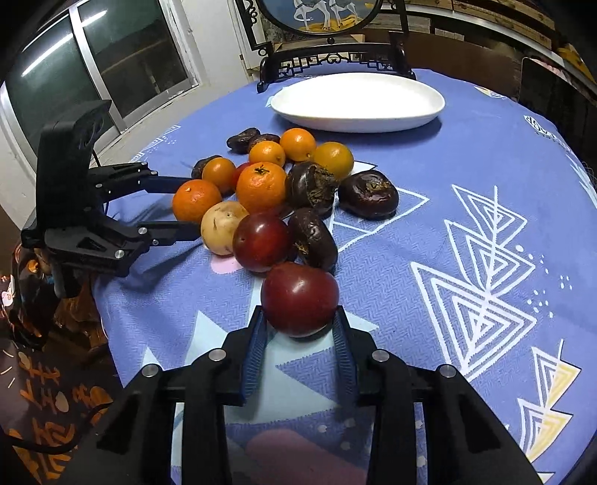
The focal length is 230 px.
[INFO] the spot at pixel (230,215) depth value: 0.153 m
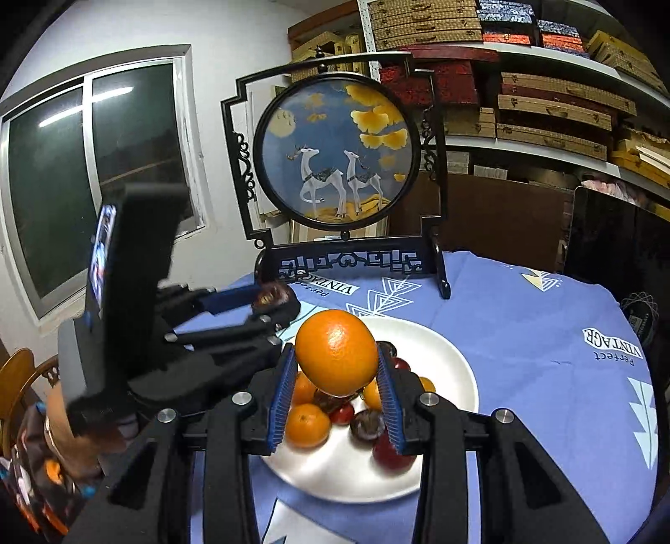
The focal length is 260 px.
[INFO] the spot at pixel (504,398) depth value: 0.240 m
